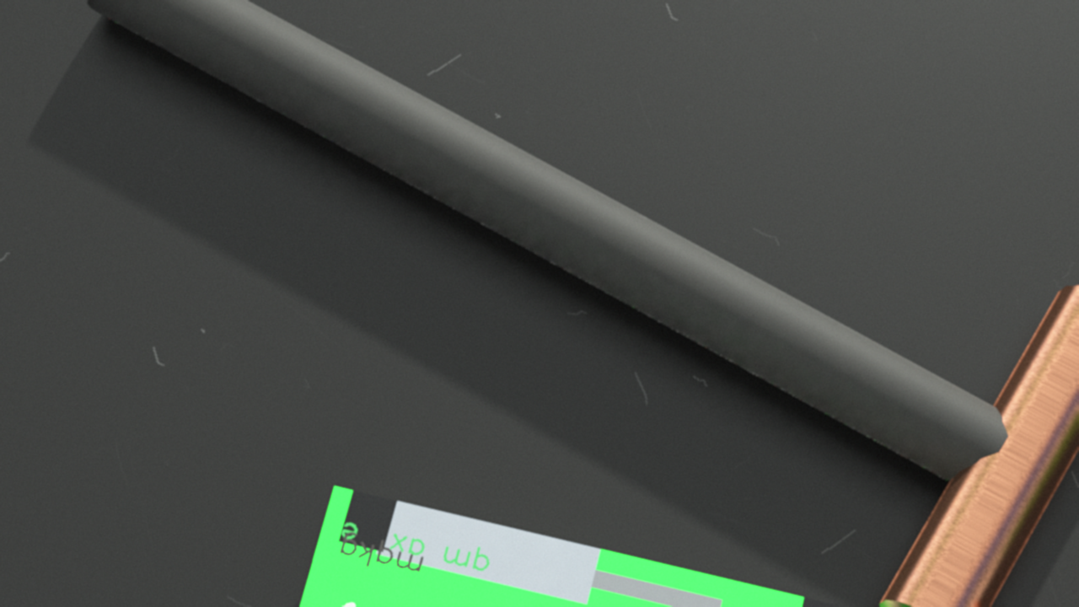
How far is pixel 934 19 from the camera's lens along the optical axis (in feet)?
2.938

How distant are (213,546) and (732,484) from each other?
149 mm

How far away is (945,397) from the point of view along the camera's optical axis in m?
0.821

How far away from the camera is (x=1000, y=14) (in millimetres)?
896

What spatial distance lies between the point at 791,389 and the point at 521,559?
0.304 ft

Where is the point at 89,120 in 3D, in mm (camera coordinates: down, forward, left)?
(-55, 880, 136)

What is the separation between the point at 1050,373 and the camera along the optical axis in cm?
82.3

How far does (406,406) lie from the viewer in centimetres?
84.5

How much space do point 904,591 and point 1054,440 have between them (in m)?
0.062

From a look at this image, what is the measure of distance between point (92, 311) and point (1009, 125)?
0.281 m

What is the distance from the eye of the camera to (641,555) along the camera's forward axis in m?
0.829

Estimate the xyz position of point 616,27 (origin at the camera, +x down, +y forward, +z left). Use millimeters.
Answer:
(-85, 894, -24)

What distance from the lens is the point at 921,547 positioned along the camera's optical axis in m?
0.808

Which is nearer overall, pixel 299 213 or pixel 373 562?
pixel 373 562

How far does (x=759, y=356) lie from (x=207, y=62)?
18.8cm

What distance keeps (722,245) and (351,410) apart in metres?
0.121

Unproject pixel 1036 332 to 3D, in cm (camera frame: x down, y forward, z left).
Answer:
(0.8, 84.0, -14.3)

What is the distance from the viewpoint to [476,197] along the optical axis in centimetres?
84.8

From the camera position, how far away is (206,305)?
0.857 metres
